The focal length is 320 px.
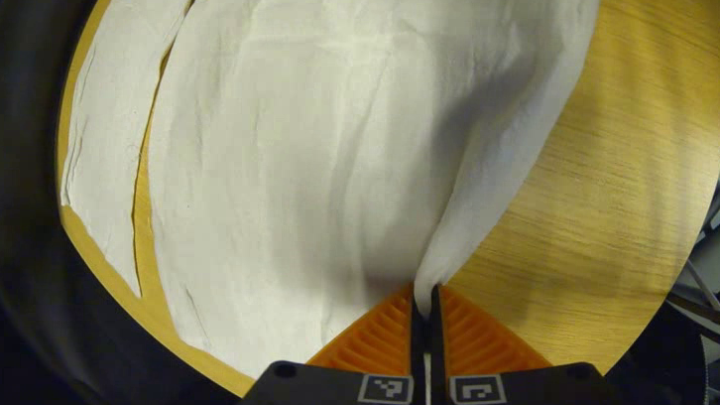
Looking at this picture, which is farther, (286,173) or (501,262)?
(286,173)

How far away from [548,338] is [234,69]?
235 mm

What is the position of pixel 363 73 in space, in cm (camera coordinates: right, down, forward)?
(0.0, -6.5, 13.2)

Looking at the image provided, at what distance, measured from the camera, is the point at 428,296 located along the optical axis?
0.451 feet

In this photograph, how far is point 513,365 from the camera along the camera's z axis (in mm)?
75

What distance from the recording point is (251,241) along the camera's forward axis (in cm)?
17.9

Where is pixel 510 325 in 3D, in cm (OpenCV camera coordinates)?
(6.8, 7.1, 13.3)

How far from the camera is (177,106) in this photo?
0.181 meters

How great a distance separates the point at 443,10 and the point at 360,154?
0.274ft

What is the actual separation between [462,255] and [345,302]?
7.1cm

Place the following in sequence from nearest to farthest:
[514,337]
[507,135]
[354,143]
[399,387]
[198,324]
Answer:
[399,387]
[514,337]
[507,135]
[354,143]
[198,324]

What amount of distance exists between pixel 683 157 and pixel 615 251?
5.9 cm

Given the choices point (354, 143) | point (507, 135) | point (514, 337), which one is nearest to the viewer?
point (514, 337)

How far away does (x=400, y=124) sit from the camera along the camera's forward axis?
0.131m

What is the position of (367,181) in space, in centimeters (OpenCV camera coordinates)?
(0.3, -1.1, 14.3)

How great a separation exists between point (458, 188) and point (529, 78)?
6.0 centimetres

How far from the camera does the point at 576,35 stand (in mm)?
91

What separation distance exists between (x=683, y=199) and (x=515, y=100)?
9.6cm

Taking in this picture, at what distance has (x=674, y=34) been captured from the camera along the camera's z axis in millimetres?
67

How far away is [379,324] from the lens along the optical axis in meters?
0.113

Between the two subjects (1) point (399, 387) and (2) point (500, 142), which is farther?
(2) point (500, 142)

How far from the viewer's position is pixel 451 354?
8.8cm

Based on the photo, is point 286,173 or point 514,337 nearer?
point 514,337
